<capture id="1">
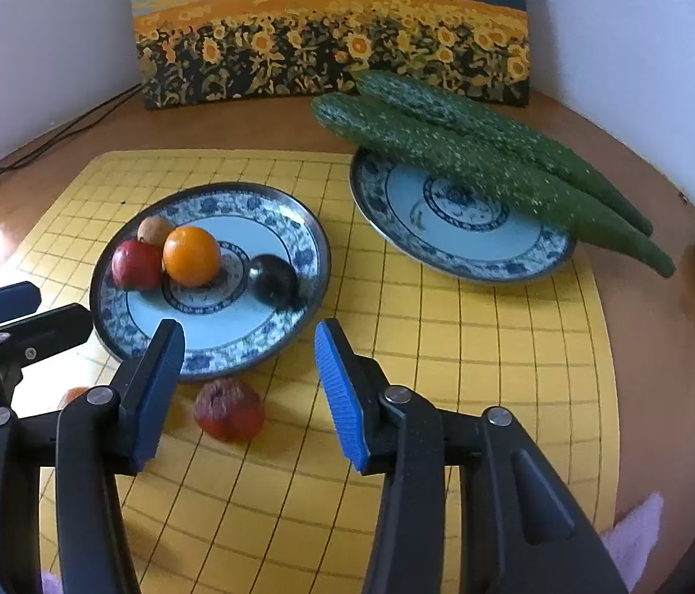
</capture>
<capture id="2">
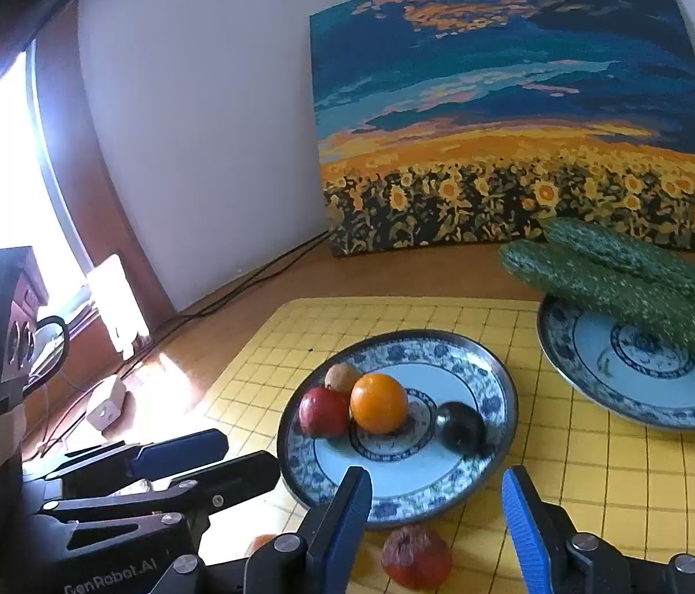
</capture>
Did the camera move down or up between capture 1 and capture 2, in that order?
up

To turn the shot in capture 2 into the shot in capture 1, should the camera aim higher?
no

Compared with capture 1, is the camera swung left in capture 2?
yes

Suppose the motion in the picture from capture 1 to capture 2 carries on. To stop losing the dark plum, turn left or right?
right

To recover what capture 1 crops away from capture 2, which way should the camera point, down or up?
up

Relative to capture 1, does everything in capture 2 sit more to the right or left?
right

